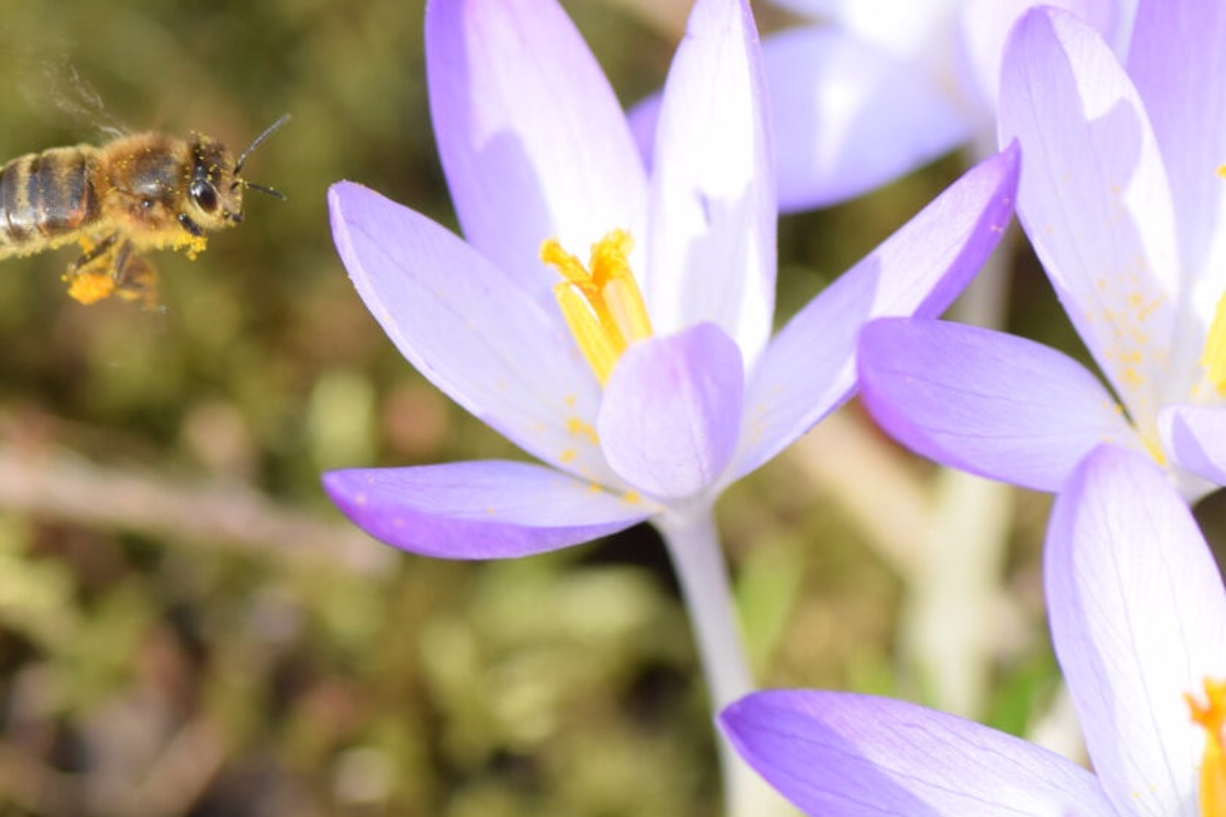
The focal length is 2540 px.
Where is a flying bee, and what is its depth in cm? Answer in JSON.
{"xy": [104, 208], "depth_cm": 11.2}
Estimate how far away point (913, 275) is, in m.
0.091
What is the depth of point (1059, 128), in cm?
9.5
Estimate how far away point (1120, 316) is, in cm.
9.9
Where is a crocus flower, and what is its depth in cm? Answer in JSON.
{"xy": [611, 275], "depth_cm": 10.0}
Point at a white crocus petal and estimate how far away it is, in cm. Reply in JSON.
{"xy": [1096, 199], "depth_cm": 9.7}
